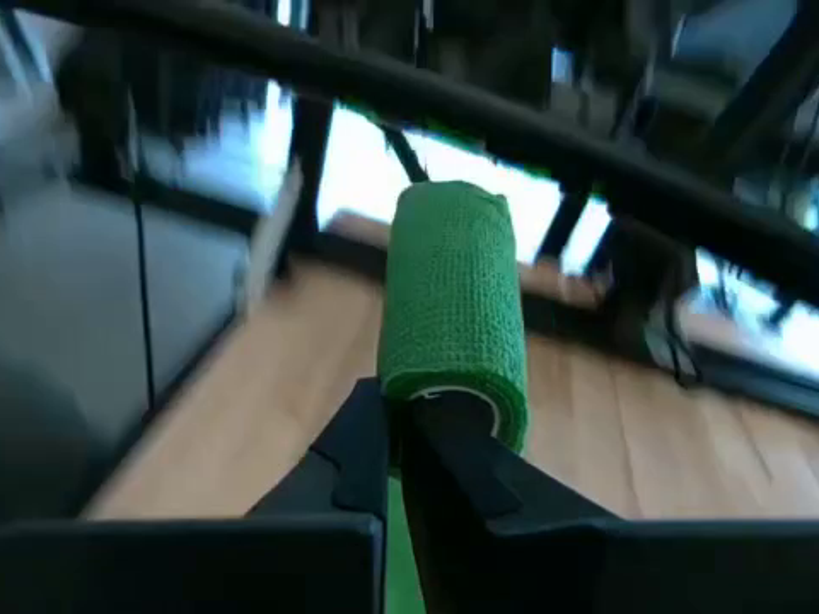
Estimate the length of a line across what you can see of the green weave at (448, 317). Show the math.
Actual size ≈ 2.8 cm
Edge pixels: (382, 321), (520, 314)
Apparent size = √((520 − 382)² + (321 − 314)²) = 138 px
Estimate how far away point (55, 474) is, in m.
0.37
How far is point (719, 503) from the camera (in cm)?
44.0
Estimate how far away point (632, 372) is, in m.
0.57
